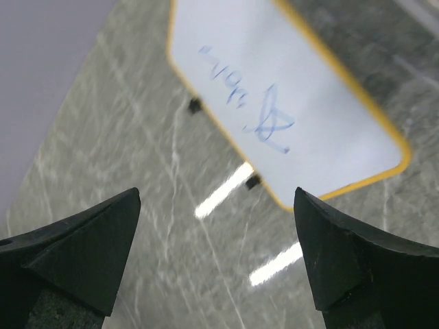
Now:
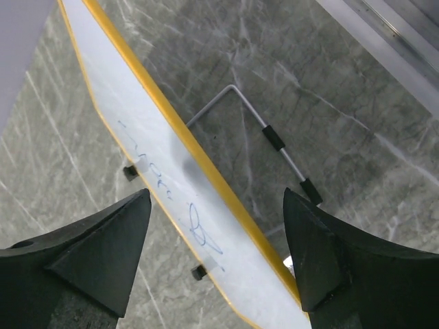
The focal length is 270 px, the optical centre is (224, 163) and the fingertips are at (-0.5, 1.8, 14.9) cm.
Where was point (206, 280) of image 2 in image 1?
[253, 195]
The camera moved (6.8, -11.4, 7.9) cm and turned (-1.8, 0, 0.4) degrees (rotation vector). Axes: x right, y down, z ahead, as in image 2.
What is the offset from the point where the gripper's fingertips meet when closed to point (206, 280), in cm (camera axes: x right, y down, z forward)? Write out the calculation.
In image 1: (253, 195)
Lens distortion: small
Without the rotation = (253, 195) rotated by (1.8, 0, -0.4) degrees = (253, 186)
Disparity in y = 186 - 280 = -94 px
Pixels from centre = 186 - 163 = 23 px
Depth = (focal length · move down - pixels from centre · move ahead) / disparity = (270 · (-11.4) - 23 · 7.9) / (-94) = (-3078 - 181.7) / (-94) = -3259.7 / (-94) = 34.7 cm
Right of the camera ≈ -2.4 cm
Down from the camera ≈ 15.2 cm
From the fingertips = (right, down, depth) - fingertips = (-2.4, 15.2, 34.7) - (-0.5, 1.8, 14.9) = (-1.9, 13.4, 19.8) cm
Is that point where the fingertips would close? no
